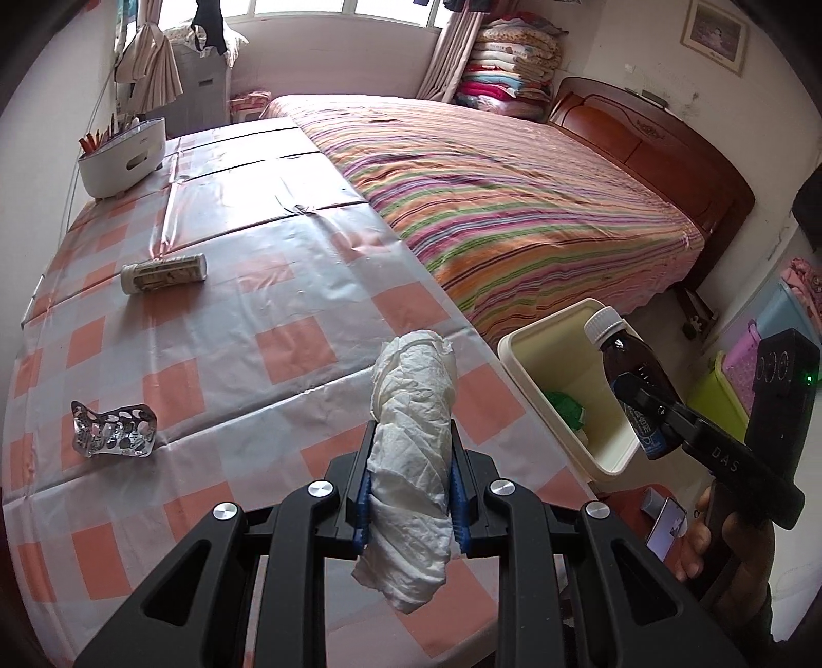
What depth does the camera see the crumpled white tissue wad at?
3.3 inches.
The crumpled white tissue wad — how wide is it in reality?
0.9 inches.
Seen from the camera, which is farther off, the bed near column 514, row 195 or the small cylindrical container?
The bed.
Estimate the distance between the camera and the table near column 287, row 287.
11.2 inches.
